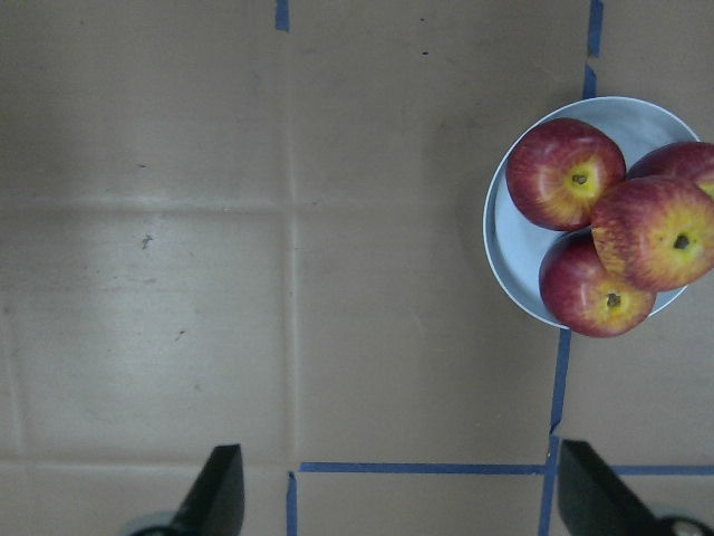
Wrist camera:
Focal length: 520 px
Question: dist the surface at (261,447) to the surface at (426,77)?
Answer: Around 34.4 cm

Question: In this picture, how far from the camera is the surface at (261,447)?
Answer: Around 46.7 cm

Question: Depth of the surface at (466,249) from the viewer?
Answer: Around 42.3 cm

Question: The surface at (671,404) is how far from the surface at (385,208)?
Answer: Around 30.6 cm

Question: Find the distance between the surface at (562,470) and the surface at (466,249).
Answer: Around 29.2 cm

